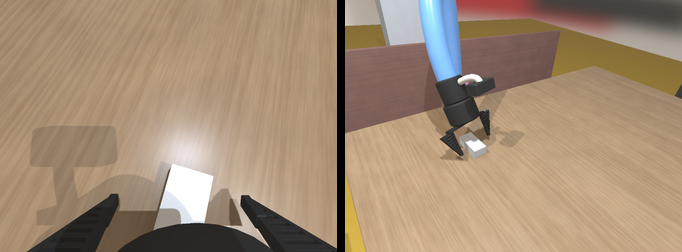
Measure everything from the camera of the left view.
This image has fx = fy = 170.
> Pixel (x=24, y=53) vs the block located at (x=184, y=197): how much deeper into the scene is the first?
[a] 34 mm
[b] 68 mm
b
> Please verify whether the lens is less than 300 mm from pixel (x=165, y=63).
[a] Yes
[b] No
a
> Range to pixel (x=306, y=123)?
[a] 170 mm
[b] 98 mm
a
